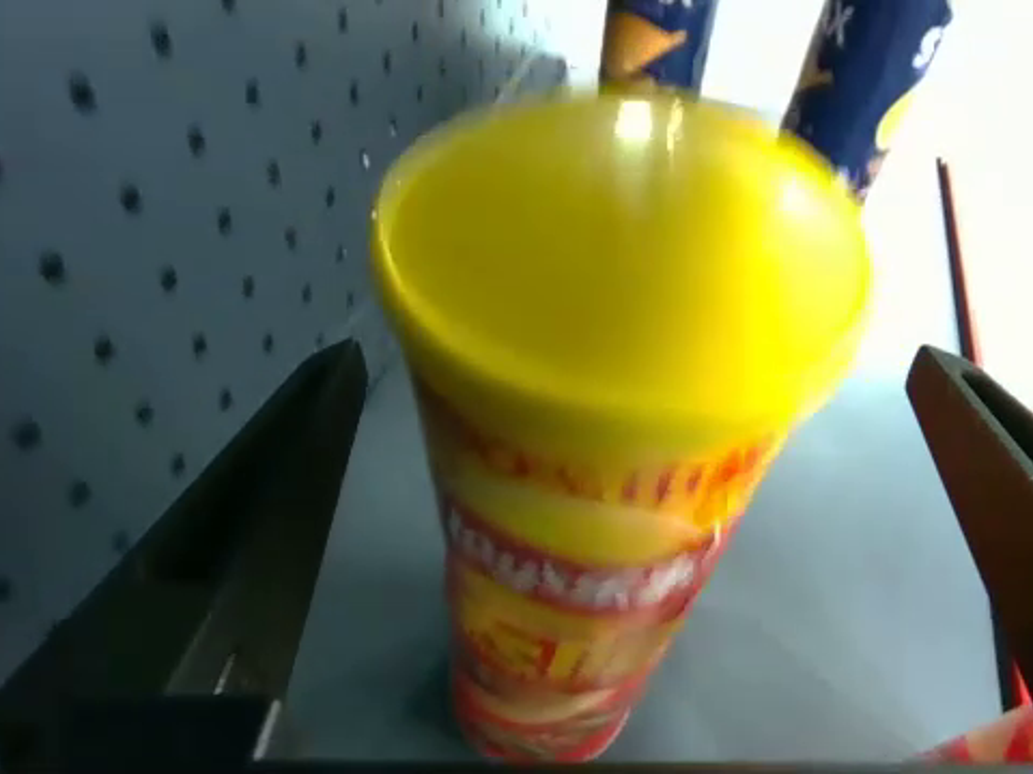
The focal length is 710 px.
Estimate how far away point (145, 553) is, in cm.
7.9
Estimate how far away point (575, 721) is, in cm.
16.8
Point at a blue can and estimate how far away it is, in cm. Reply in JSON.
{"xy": [879, 35], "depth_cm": 33.1}
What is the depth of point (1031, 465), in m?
0.09
